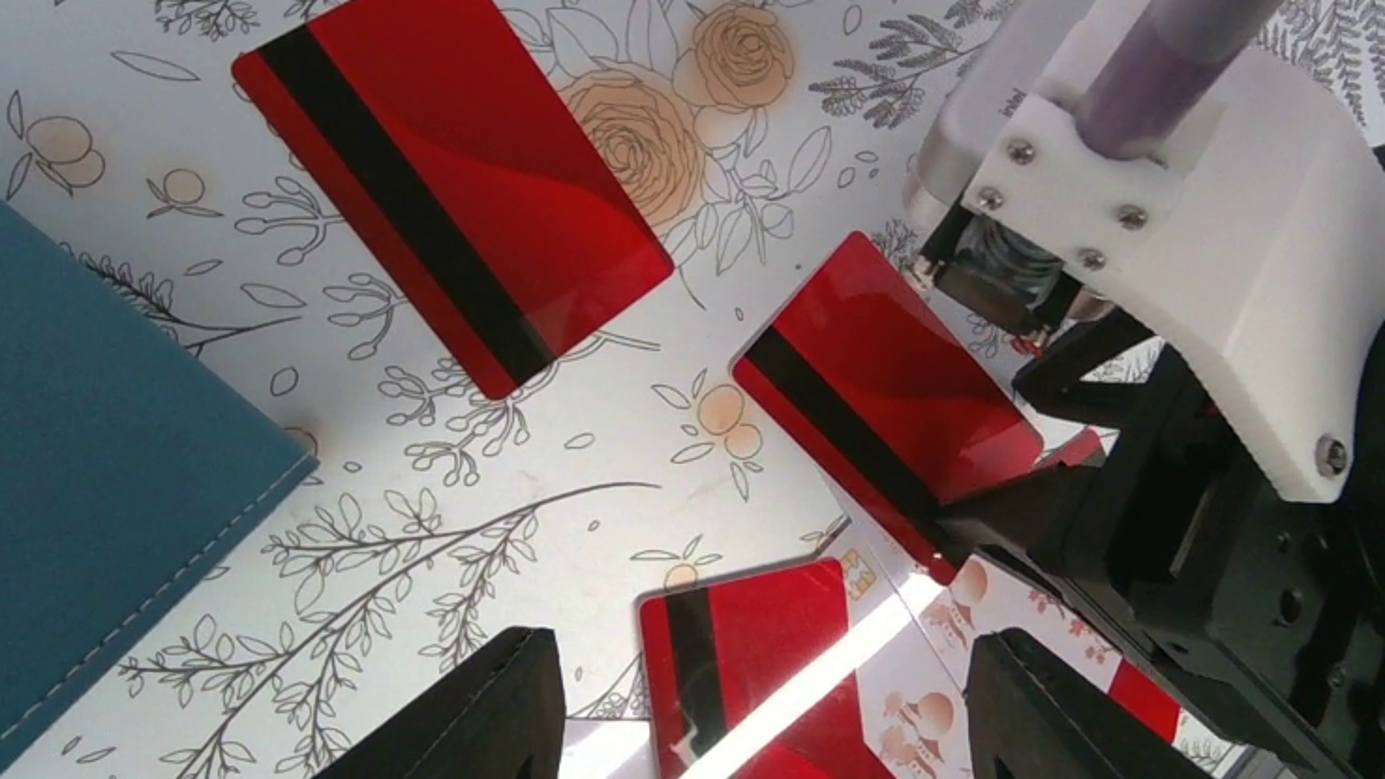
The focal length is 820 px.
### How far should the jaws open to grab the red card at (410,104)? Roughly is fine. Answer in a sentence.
The physical width of the red card at (410,104) comes out to 5 cm.

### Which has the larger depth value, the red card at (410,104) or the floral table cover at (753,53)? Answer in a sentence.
Checking the red card at (410,104) against the floral table cover at (753,53), the farther from the camera turns out to be the floral table cover.

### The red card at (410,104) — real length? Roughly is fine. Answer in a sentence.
Lengthwise, the red card at (410,104) comes in at around 9 cm.

